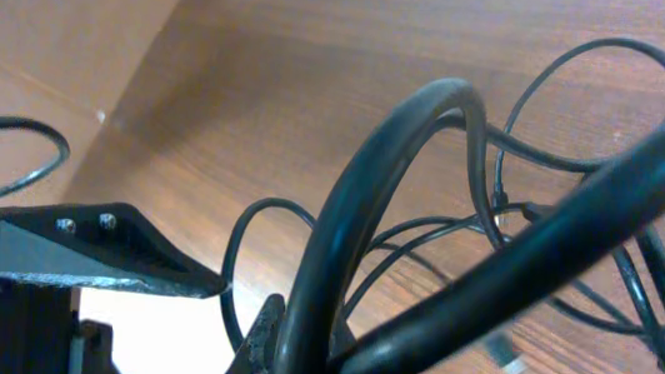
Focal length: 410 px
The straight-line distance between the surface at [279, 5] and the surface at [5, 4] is 50 cm.
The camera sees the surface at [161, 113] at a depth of 79 cm.
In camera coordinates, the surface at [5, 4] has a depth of 68 cm.
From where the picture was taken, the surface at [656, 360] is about 33 cm away.
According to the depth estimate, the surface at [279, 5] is 72 cm from the camera.
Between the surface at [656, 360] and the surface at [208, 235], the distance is 52 cm.
